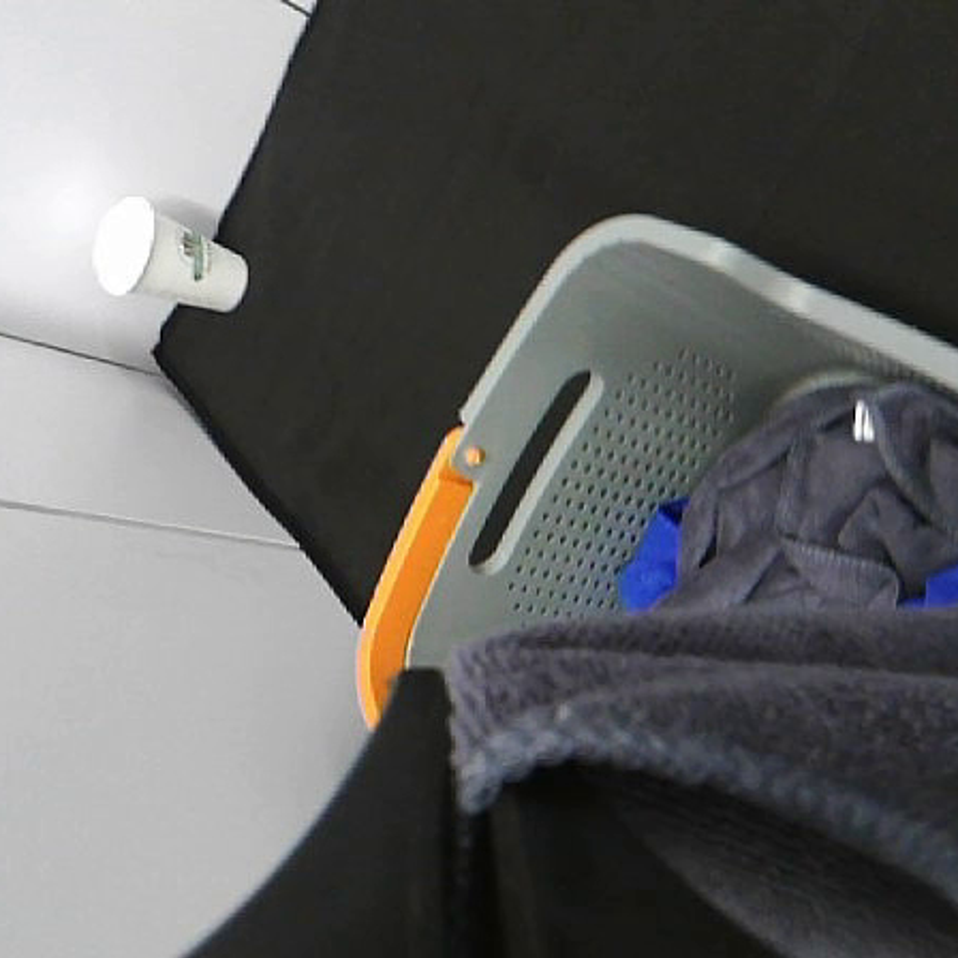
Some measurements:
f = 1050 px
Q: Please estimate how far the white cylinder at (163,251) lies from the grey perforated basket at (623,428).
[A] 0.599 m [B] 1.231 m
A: A
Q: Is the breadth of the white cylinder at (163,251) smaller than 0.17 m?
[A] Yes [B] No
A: A
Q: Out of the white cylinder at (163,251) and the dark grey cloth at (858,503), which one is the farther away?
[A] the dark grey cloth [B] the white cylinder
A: B
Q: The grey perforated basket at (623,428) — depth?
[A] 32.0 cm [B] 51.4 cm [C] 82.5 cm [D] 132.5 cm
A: B
